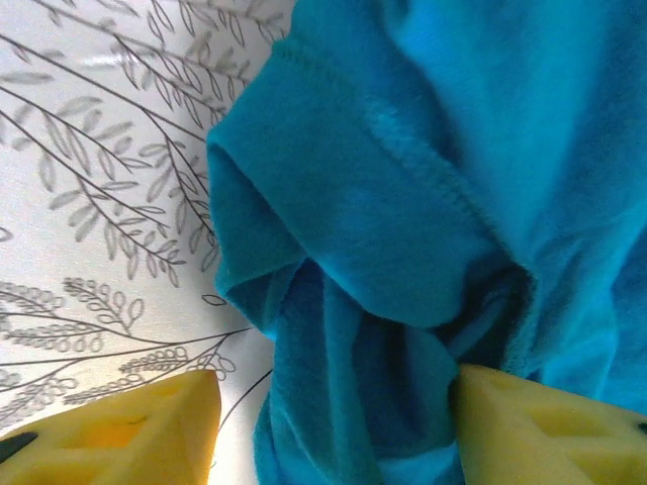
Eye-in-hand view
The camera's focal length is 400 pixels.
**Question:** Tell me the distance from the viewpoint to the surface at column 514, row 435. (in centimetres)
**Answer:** I'd say 6.2 cm.

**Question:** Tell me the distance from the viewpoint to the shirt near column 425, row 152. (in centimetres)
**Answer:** I'd say 7.5 cm.

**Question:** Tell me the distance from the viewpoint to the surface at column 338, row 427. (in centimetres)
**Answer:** I'd say 8.0 cm.

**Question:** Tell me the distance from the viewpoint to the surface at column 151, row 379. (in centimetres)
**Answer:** I'd say 9.4 cm.

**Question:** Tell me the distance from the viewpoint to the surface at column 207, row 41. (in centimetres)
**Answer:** I'd say 8.4 cm.

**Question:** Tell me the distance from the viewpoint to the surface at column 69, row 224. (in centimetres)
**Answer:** I'd say 8.3 cm.

